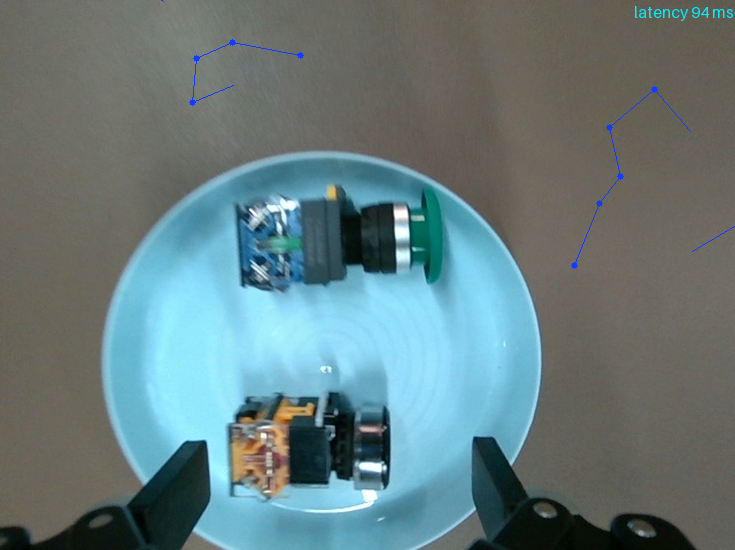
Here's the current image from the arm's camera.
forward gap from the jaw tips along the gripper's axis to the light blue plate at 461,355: 47 mm
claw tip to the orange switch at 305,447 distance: 25 mm
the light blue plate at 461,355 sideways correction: right: 52 mm
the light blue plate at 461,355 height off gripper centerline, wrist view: up: 23 mm
